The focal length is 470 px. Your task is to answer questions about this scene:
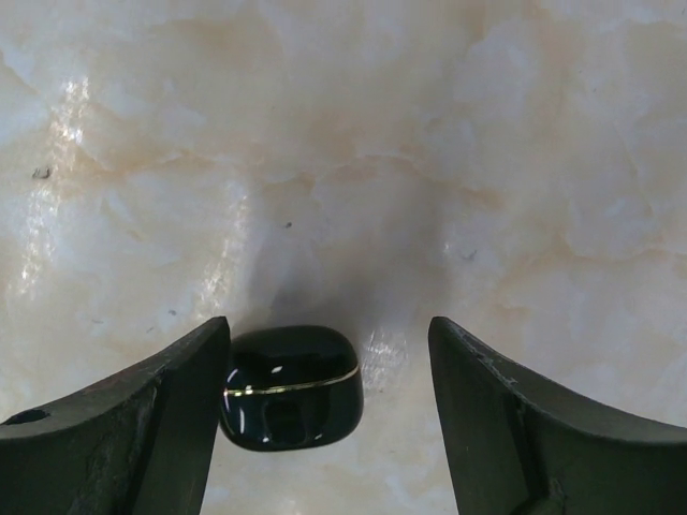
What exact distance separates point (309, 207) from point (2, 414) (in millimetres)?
152

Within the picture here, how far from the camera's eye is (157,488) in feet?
0.283

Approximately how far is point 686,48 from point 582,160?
0.045m

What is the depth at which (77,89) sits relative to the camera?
0.498ft

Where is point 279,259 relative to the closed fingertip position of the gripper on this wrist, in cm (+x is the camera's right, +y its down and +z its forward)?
(-1.8, -2.1, 1.7)

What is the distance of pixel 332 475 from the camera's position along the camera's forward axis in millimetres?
190

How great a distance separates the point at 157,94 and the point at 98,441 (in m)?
0.121

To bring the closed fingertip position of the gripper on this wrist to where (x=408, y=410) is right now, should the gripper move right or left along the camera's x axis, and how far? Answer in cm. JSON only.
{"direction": "right", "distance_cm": 3.0}

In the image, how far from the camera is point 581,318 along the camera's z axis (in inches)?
6.73

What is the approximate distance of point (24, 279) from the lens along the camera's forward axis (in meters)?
0.169

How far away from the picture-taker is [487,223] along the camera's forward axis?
0.162m

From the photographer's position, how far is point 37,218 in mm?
163

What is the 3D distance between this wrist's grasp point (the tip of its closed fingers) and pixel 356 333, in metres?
0.027

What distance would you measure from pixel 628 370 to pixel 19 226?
23.2 cm

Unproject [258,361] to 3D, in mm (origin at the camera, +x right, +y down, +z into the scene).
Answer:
(-28, 34, 154)

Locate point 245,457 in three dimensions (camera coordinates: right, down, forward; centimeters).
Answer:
(-4.0, 8.2, 18.9)

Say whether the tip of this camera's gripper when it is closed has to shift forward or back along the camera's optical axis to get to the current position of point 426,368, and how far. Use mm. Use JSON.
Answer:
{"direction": "forward", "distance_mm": 28}

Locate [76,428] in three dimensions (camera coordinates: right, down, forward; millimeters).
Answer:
(-36, 23, 62)

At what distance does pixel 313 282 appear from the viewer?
0.168m

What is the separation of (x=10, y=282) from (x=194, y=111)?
0.314 feet

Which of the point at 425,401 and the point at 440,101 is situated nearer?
the point at 440,101

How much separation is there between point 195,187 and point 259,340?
0.187 ft

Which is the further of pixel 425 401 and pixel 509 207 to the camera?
pixel 425 401

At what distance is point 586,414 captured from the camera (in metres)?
0.073

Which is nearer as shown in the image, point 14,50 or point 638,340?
point 14,50
